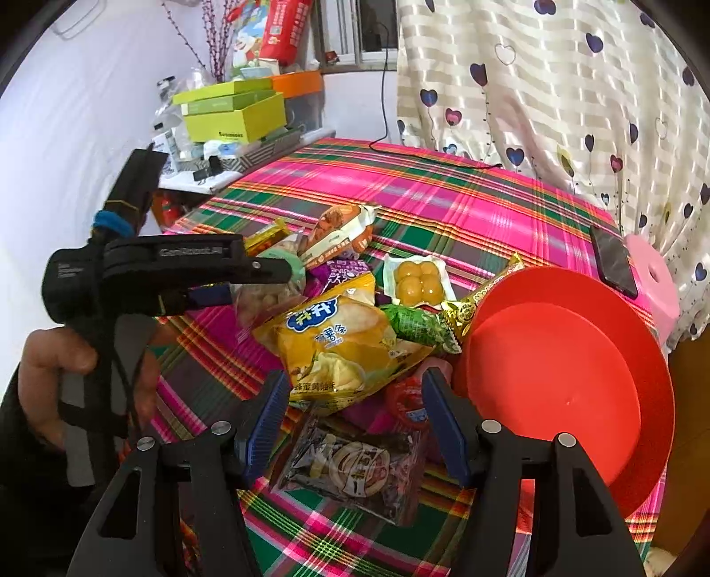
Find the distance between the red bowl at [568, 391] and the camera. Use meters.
Around 0.165m.

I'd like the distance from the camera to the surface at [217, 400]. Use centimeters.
Approximately 19.2cm.

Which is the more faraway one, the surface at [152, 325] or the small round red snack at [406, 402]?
My answer is the small round red snack at [406, 402].

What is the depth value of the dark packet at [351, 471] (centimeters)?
About 14.4cm.

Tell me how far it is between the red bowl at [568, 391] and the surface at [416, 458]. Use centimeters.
About 13.9cm.

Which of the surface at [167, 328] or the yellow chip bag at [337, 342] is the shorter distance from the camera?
Looks like the yellow chip bag at [337, 342].

